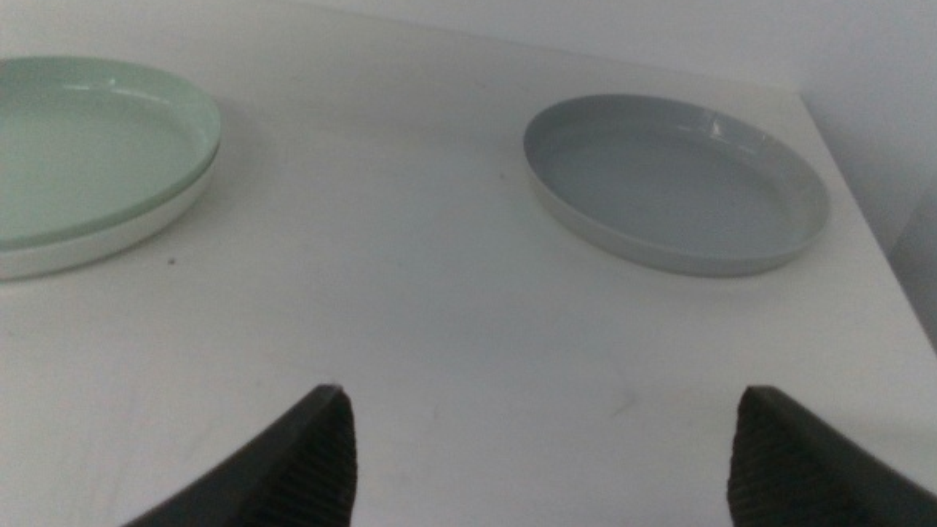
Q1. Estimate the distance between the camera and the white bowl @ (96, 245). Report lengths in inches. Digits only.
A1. 12.9

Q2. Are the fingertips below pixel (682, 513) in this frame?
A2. no

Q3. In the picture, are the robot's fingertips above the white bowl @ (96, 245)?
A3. no

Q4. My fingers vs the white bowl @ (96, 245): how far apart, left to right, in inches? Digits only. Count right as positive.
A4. -7.6

